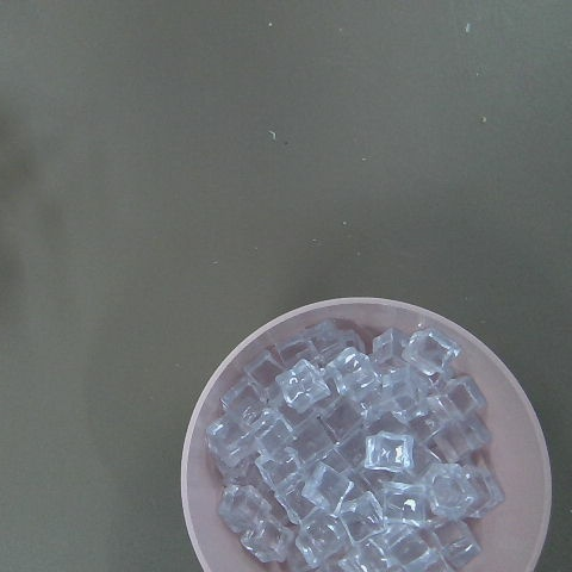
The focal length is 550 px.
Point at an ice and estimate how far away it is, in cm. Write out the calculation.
Position in the image: (387, 449)
Edges: (366, 450), (412, 452)
Size in pixels = sqrt((412 - 366)^2 + (452 - 450)^2) = 46 px
Actual size ≈ 2.7 cm
Depth = focal length * actual size / size in pixels = 550 * 2.7 / 46 = 32.3 cm
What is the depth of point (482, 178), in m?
0.40
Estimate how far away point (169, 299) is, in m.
0.41
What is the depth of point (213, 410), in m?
0.33
